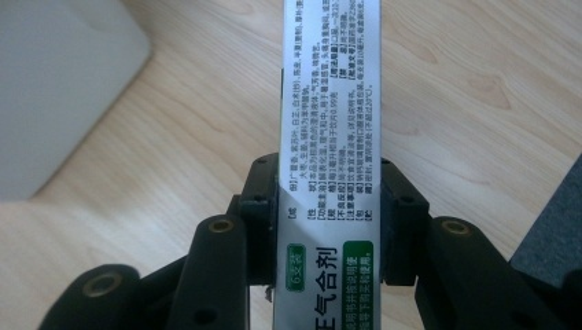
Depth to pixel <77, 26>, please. about 16.8 cm
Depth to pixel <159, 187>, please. about 22.6 cm
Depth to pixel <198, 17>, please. about 24.7 cm
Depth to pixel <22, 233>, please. about 22.1 cm
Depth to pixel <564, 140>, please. about 22.9 cm
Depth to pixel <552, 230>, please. about 85.2 cm
